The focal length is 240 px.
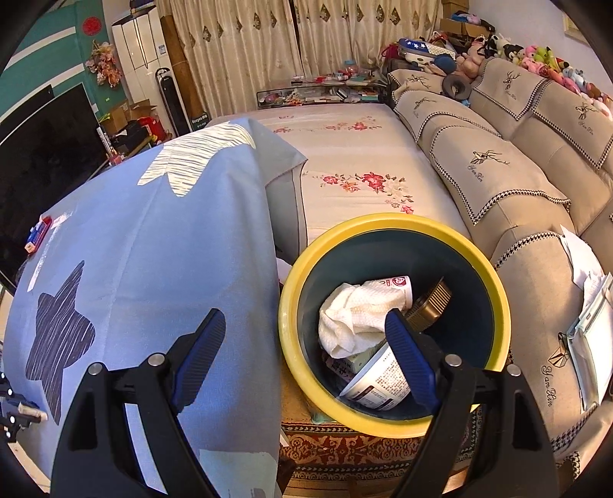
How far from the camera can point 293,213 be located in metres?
0.525

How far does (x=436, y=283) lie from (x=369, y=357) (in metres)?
0.127

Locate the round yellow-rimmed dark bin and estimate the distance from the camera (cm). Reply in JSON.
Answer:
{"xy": [383, 222], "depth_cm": 26.0}

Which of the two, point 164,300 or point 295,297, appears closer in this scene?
point 164,300

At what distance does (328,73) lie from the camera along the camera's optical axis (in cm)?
203.7

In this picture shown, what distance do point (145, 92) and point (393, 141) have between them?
7.827ft

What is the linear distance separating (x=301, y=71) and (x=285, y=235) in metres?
2.446

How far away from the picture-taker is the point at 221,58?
5.893ft

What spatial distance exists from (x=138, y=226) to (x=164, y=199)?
0.166 ft

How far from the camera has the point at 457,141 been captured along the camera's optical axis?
81.6cm

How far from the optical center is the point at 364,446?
1.837 ft

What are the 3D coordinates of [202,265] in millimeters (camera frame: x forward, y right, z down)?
(188, -87, 12)

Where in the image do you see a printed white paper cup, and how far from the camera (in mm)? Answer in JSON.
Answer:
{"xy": [377, 385], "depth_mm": 190}

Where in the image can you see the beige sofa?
(517,172)

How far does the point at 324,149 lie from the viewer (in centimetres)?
131.4

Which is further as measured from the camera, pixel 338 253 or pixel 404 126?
pixel 404 126

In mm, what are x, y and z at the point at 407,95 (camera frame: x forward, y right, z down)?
(1306, 737, -1111)

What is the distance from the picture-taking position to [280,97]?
2.025 meters

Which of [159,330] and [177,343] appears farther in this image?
[159,330]

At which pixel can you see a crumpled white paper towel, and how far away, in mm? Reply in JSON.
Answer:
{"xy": [356, 318], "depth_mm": 270}

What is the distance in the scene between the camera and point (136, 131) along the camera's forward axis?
152.4 centimetres
